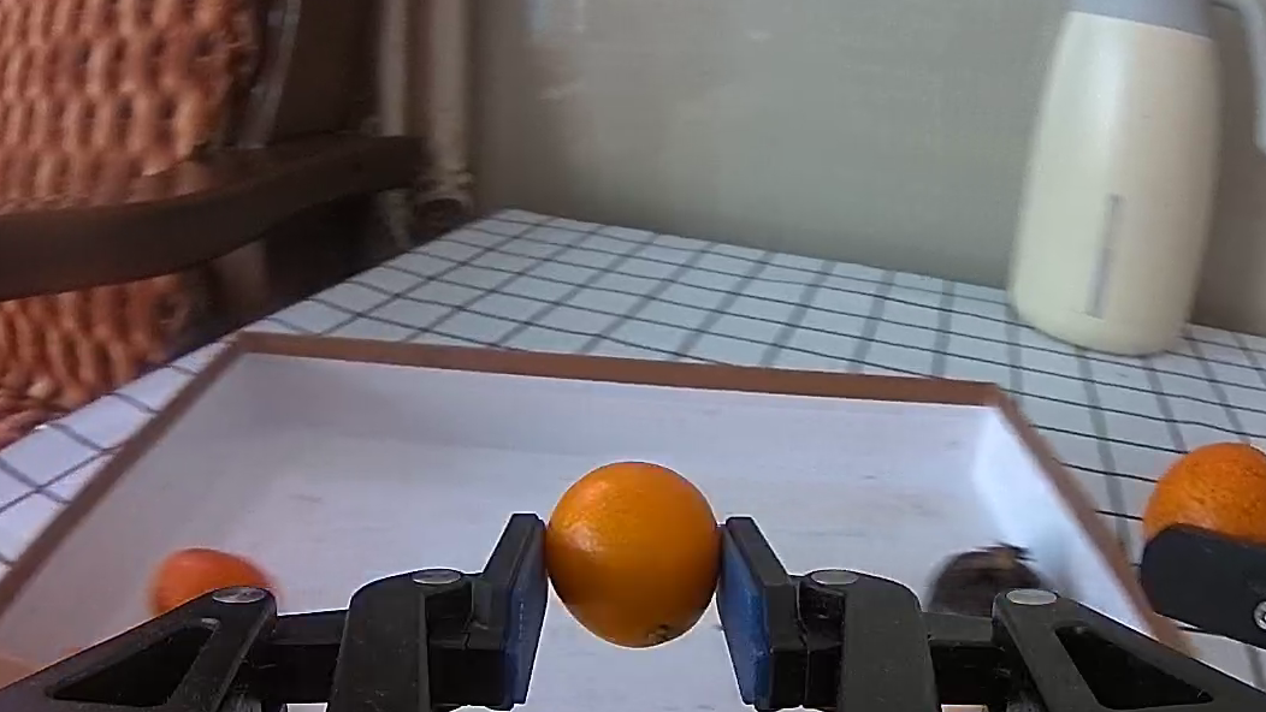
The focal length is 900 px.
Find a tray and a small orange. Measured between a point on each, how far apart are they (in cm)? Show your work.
Tray: pixel (330, 460), depth ≈ 36.2 cm
Small orange: pixel (631, 535), depth ≈ 13.6 cm
Difference in the image plane ≈ 13.0 cm
Depth difference = 36.2 − 13.6 = 22.6 cm
Straight-line distance = √(difference in the image plane² + depth difference²) = √(13.0² + 22.6²) = 26.1 cm
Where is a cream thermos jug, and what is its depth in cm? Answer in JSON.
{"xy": [1118, 189], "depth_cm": 50.8}
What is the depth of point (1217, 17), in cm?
56.1
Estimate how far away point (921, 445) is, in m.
0.373
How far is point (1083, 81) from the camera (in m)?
0.514
